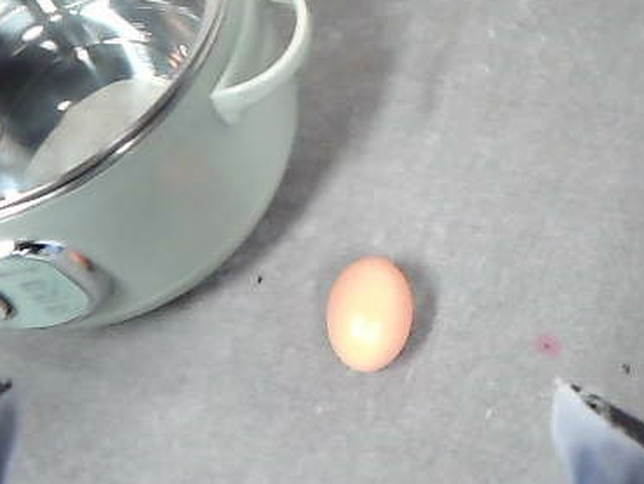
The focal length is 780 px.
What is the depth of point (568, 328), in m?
0.385
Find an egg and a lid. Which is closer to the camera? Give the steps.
Egg: pixel (369, 312), depth ~ 37.8 cm
Lid: pixel (33, 9), depth ~ 45.3 cm
Comparison: 37.8 < 45.3
Closer: egg
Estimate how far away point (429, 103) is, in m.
0.464
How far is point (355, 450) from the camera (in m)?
0.385
